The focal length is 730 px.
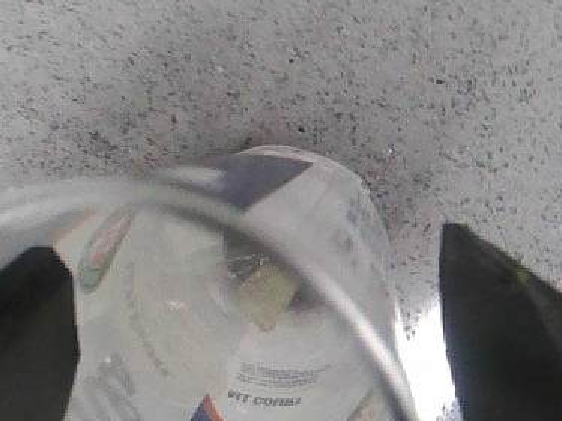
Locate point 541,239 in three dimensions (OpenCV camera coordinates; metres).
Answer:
(0.102, 0.011, 0.297)

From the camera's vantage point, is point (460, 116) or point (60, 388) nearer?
point (60, 388)

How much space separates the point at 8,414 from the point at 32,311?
1.3 centimetres

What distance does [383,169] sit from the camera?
0.300 meters

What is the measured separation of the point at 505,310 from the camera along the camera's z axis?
10.1cm

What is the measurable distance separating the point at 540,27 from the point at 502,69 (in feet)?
0.078

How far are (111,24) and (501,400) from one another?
0.250 metres

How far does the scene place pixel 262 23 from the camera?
30.4 centimetres

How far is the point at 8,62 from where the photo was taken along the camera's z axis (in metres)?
0.306

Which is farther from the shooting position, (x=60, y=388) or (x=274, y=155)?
(x=274, y=155)

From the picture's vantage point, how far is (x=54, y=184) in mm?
303

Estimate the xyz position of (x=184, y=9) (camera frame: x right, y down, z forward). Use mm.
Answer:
(-41, -85, 305)

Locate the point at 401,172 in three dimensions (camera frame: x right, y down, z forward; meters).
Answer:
(0.049, -0.016, 0.300)

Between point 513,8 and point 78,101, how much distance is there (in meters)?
0.185

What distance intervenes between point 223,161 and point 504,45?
4.92 inches

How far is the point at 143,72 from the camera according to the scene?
0.305m

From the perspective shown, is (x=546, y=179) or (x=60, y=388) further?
(x=546, y=179)

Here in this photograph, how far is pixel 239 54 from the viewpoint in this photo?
0.304m

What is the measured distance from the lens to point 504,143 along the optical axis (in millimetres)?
299

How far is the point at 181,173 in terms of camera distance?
29.4 cm

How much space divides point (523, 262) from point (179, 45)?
16.4cm
